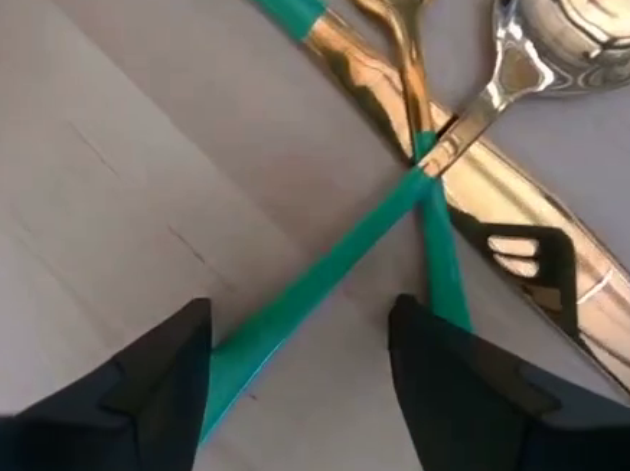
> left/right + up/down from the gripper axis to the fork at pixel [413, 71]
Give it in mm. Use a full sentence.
Aligning the claw with the fork at pixel [413, 71] in the gripper's frame takes 23 millimetres to the right and 54 millimetres up.
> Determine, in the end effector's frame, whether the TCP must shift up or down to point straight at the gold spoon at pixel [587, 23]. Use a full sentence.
For pointing at the gold spoon at pixel [587, 23], the required vertical shift in the end effector's frame is up.
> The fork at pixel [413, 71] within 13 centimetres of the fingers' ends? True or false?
true
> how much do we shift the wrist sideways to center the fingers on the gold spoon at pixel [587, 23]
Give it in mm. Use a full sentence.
The side offset from the fingertips to the gold spoon at pixel [587, 23] works out to 58 millimetres to the right.
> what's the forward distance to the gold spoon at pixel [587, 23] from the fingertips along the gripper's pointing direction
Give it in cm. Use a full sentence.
The along-axis distance from the fingertips to the gold spoon at pixel [587, 23] works out to 1.2 centimetres.
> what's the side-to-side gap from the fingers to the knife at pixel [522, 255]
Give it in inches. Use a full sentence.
The left/right displacement of the knife at pixel [522, 255] relative to the tool tip is 1.9 inches to the right.
